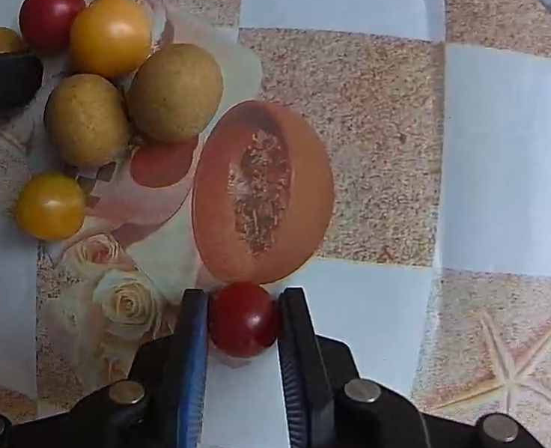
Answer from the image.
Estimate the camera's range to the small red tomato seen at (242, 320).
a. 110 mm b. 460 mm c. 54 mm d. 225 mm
a
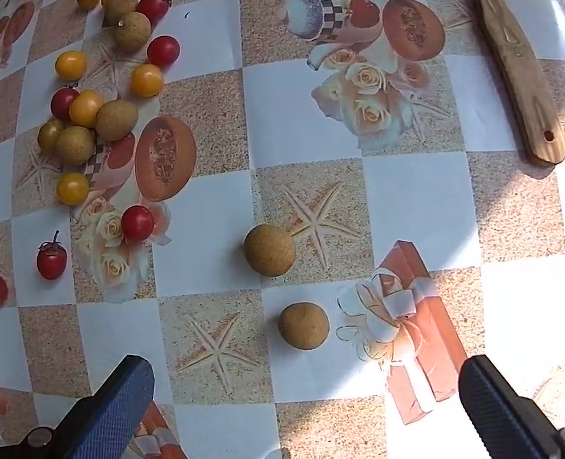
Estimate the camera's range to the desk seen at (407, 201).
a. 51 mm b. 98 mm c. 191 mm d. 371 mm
c
